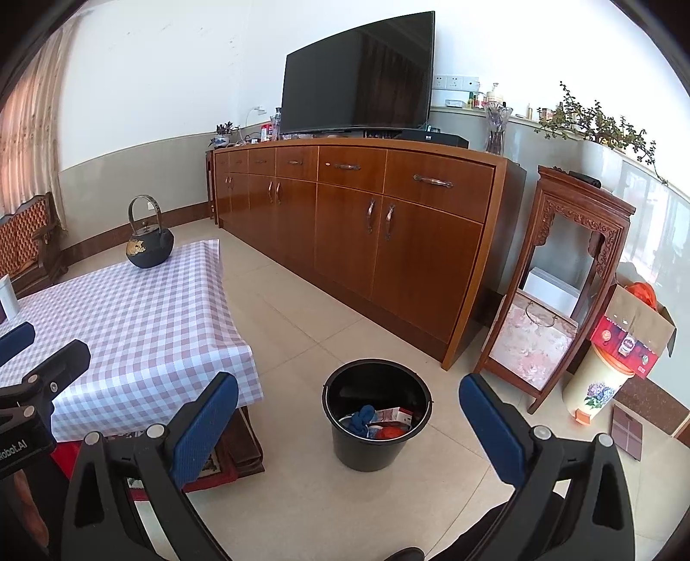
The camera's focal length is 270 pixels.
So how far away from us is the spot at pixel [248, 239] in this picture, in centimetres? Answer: 186.3 centimetres, roughly.
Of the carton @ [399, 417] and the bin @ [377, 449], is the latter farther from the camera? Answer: no
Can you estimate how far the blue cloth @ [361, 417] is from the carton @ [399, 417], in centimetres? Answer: Approximately 9.5 centimetres.
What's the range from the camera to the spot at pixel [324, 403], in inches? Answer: 20.7 inches from the camera.
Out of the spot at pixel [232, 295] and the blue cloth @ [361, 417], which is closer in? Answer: The blue cloth @ [361, 417], by the look of it.
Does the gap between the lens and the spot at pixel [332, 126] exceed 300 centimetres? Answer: no
